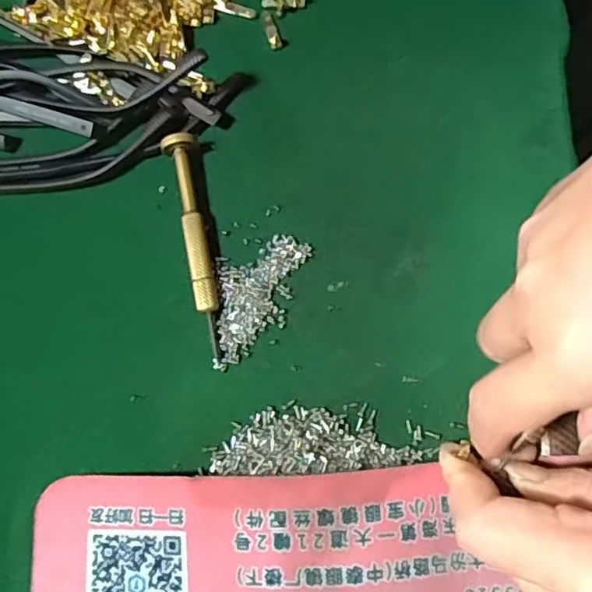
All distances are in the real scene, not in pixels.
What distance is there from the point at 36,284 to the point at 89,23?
0.119m

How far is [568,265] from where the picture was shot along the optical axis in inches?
6.20

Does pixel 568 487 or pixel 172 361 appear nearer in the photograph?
pixel 568 487

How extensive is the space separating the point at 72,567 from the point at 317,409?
0.109m

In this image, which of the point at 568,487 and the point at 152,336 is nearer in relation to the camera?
the point at 568,487

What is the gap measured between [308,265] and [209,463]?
8.8cm

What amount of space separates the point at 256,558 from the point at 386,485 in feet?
0.175

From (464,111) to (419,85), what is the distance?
2.3 cm

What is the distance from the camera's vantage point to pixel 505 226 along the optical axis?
0.247 metres

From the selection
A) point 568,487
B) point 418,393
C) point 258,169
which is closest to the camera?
point 568,487

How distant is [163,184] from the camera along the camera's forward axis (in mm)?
257

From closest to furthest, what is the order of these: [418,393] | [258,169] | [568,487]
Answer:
1. [568,487]
2. [418,393]
3. [258,169]

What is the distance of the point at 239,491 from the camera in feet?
0.698

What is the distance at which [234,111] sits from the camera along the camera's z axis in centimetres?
26.4

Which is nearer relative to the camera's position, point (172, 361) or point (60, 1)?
point (172, 361)

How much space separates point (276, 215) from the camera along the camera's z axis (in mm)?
253

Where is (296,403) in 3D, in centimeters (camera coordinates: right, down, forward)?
(0.0, 4.2, 23.6)

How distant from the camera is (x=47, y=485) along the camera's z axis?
0.230 m

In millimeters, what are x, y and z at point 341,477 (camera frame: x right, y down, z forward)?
(16, 65, 214)

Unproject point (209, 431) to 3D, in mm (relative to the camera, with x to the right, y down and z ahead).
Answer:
(-34, 54, 235)

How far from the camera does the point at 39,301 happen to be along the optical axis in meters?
0.255

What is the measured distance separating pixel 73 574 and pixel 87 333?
9.3 centimetres

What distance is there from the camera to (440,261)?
24.6cm
